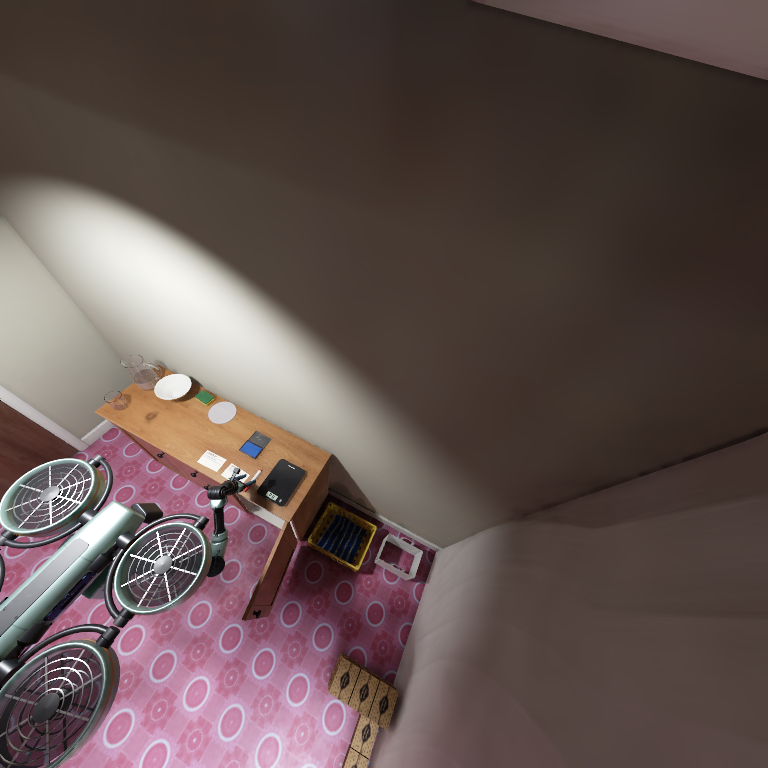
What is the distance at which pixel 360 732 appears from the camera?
5.275 feet

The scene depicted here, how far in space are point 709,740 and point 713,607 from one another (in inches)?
7.99

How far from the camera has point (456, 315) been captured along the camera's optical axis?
76.5 cm

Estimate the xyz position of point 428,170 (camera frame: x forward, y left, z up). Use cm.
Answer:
(56.8, -8.6, 41.2)

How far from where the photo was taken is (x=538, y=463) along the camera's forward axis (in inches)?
41.07

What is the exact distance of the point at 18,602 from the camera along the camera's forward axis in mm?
796

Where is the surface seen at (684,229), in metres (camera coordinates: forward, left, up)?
(0.478, -0.487, 0.250)

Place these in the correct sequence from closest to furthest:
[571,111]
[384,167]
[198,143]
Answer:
[571,111]
[384,167]
[198,143]

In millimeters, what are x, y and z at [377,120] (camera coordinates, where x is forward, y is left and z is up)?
(547, 12, 489)

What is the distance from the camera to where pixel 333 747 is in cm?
160.6

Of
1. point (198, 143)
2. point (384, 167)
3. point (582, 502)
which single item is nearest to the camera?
point (384, 167)

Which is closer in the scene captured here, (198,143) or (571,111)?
(571,111)

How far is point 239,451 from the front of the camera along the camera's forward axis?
5.511 feet

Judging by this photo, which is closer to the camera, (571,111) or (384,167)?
(571,111)

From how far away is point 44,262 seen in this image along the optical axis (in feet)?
5.25

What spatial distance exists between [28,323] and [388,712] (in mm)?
2901

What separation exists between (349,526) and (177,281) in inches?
76.14

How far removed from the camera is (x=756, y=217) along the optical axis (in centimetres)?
43.7

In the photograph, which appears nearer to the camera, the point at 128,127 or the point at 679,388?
the point at 679,388

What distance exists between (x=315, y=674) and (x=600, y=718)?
1.74 metres

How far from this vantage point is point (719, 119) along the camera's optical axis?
39.1 cm

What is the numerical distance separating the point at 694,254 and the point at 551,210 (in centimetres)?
24.1

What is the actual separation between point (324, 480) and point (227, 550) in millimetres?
864
